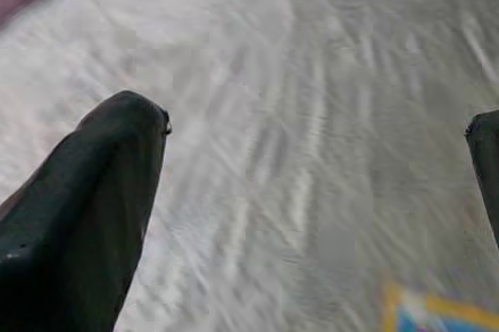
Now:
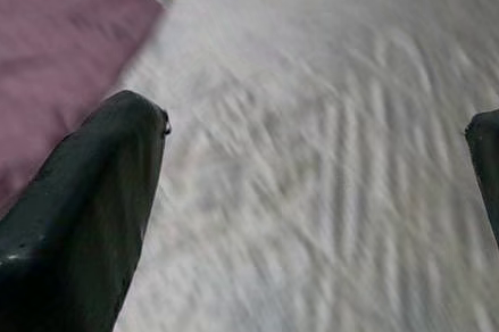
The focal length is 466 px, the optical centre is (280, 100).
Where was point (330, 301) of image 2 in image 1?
hidden
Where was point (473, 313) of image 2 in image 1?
[238, 212]
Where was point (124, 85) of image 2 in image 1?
[9, 26]
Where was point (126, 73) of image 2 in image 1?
[17, 17]
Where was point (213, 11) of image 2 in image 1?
out of view
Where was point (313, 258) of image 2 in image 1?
hidden
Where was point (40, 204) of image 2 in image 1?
on the gripper
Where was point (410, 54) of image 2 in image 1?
[286, 17]
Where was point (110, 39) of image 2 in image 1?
out of view
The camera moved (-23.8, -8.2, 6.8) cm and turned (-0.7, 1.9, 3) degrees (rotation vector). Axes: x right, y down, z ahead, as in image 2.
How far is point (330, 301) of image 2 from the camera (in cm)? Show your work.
Match in image 1: hidden, so can't triangulate
Estimated depth ≈ 43.5 cm
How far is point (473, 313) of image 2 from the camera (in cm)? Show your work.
Match in image 1: (238, 212)
Lens distortion: small
With the camera's turn undone = (238, 212) rotated by (0.7, -1.9, -3) degrees = (228, 209)
Shift in x = 228 - 473 = -245 px
Pixels from centre = 228 - 280 = -52 px
Depth = (focal length * move right - pixels from centre * move ahead) / shift = (466 * (-23.8) - (-52) * 6.8) / (-245) = (-11090.8 - (-353.6)) / (-245) = -10737.2 / (-245) = 43.8 cm
